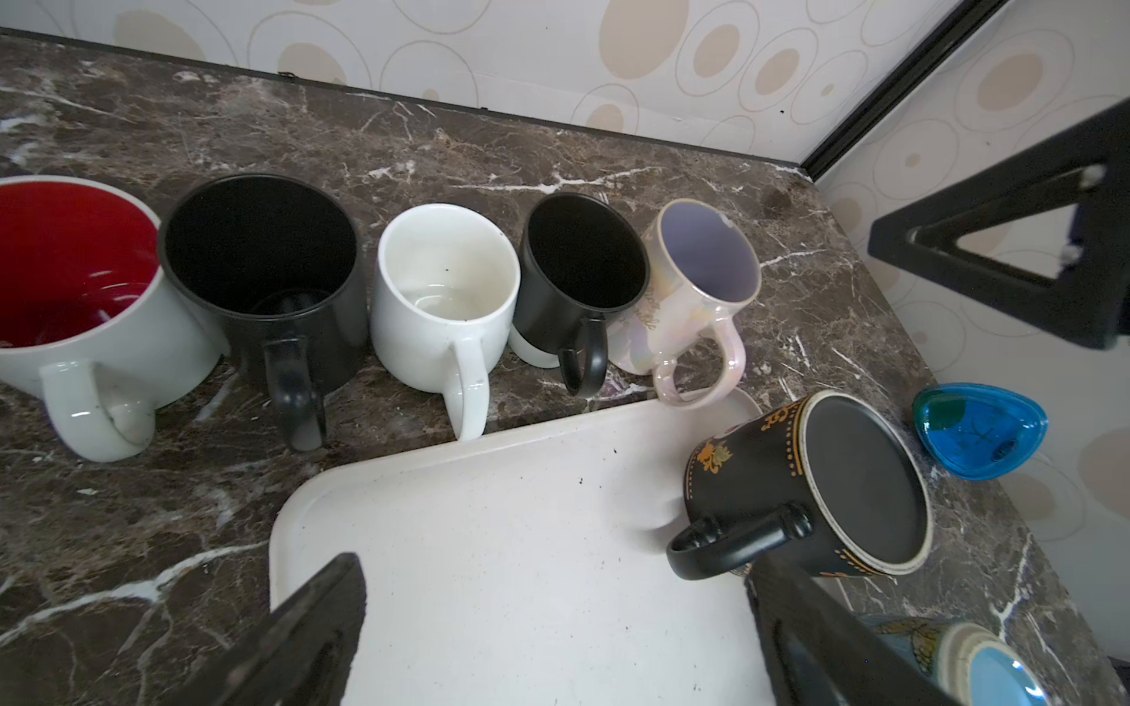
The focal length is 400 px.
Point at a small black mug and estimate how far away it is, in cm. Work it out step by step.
Pixel: (582, 256)
Edges: (536, 365), (608, 206)
Size in pixels = √((608 - 536)² + (365 - 206)²) = 175 px
Real size ≈ 12.2 cm
Distance = focal length · real size / size in pixels = 400 · 12.2 / 175 = 27.9 cm
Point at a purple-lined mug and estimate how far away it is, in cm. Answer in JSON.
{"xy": [712, 251], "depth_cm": 31.3}
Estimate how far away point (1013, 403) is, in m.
0.393
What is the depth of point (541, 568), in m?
0.257
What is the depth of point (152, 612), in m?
0.190
